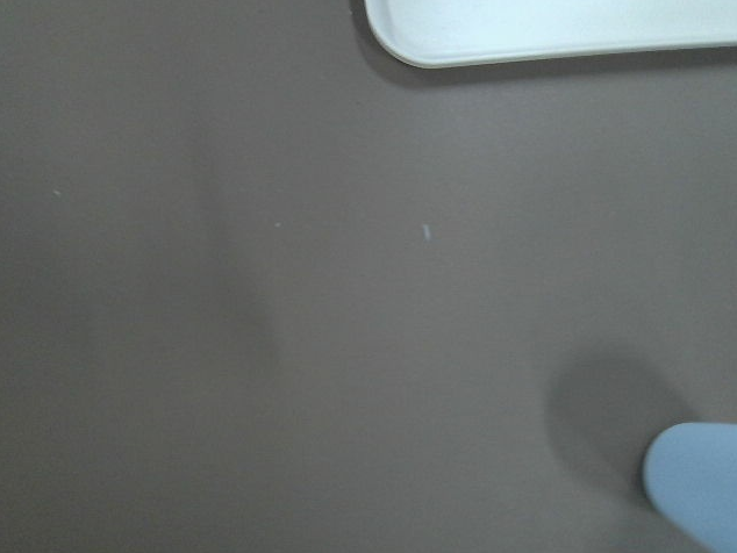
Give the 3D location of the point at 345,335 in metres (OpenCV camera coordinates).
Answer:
(-0.012, 0.031, 0.289)

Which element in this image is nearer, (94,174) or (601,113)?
(94,174)

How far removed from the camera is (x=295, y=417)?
0.282 meters

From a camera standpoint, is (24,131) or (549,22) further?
(549,22)

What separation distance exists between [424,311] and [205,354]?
11.8cm

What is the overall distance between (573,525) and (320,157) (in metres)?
0.243

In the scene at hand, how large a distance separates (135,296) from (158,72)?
121 millimetres

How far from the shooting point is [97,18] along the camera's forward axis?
290 mm

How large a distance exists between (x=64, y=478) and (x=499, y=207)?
0.876ft

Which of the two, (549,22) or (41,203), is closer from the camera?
(41,203)

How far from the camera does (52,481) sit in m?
0.266

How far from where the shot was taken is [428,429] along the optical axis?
28.9cm

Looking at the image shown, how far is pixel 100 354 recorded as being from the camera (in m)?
0.274

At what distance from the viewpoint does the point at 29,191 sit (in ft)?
0.910

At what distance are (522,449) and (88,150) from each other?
0.280 m

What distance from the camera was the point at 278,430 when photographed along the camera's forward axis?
0.280 metres

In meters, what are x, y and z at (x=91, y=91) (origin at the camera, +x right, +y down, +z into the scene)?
(-0.147, -0.098, 0.286)

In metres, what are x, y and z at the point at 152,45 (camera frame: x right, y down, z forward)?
(-0.116, -0.124, 0.292)

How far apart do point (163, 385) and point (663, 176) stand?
304 mm

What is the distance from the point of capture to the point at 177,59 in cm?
29.2

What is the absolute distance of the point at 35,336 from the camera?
0.271 meters
